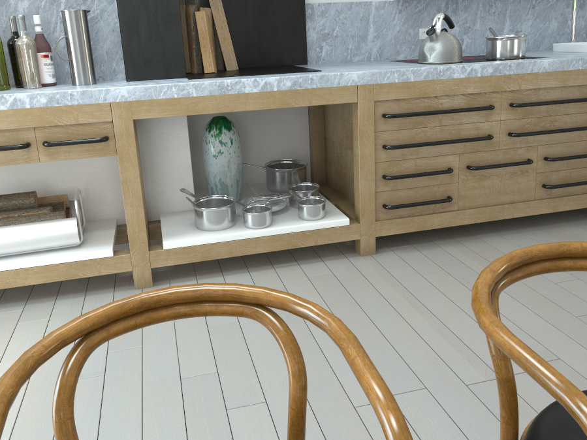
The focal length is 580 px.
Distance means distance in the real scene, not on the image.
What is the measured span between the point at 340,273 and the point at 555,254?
1775mm

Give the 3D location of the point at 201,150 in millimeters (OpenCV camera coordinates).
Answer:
(-581, -440, 3653)

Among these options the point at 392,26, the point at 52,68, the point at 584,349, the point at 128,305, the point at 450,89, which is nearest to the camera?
the point at 128,305

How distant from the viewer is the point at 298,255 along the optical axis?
10.3 ft

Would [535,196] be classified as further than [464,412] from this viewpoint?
Yes

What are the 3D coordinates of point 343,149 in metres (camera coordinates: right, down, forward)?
(0.29, -0.42, 3.41)

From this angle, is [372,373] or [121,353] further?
[121,353]

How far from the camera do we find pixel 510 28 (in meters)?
3.90

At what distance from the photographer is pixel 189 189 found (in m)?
3.26

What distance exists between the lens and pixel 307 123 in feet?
12.4

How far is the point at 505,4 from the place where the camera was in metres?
3.84

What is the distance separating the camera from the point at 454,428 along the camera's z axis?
5.74 ft

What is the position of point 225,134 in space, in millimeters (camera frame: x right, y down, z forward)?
(-381, -479, 3240)

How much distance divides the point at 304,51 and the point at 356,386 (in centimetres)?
224

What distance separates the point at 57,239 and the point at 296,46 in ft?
5.89

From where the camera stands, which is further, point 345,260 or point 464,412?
point 345,260

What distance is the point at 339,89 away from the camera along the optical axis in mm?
2780

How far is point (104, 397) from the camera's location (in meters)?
2.00

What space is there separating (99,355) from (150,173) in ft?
3.93

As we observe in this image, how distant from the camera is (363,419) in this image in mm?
1815

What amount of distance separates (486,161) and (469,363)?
1389mm

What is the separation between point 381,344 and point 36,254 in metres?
1.64

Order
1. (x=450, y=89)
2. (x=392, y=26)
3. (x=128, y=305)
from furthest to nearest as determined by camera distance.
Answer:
(x=392, y=26), (x=450, y=89), (x=128, y=305)
